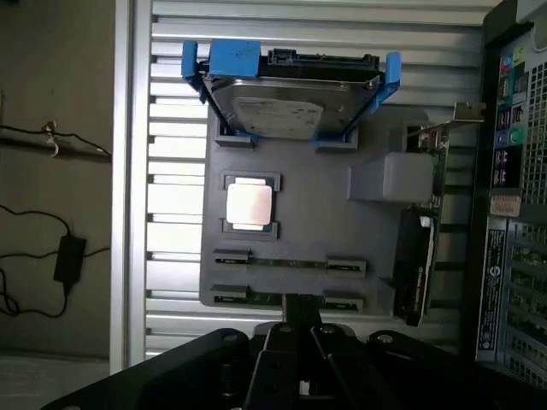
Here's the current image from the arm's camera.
- the spot at (332, 127)/the spot at (21, 289) closer to camera: The spot at (332, 127).
- the spot at (73, 172) depth beyond the spot at (178, 94): 85.3 centimeters.
- line length the spot at (178, 94) to the spot at (21, 289): 128.7 centimeters.
- the spot at (285, 75) depth value: 18.2 centimeters.
- straight-line distance the spot at (285, 75) to the spot at (332, 127): 9.8 centimeters.
- closer: the spot at (408, 313) or the spot at (79, 219): The spot at (408, 313).
